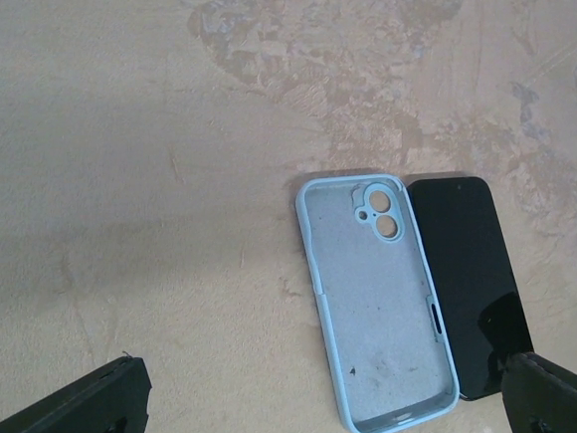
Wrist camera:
do i go right to grab the phone at pixel (454, 208)? Answer yes or no.
Answer:
Yes
Moving forward 10 centimeters along where it's aimed, does the hand stay short of the phone at pixel (454, 208)? Answer yes or no.
Answer:
Yes
Side offset from my fingertips to the light blue case at pixel (394, 377)? Tell me briefly.
Answer:
4.2 centimeters to the right, more or less.
How much up or down, in tool terms, separates the jaws' aim from the light blue case at pixel (394, 377)? Tell me briefly.
Answer:
Nudge it 10.1 centimeters down.
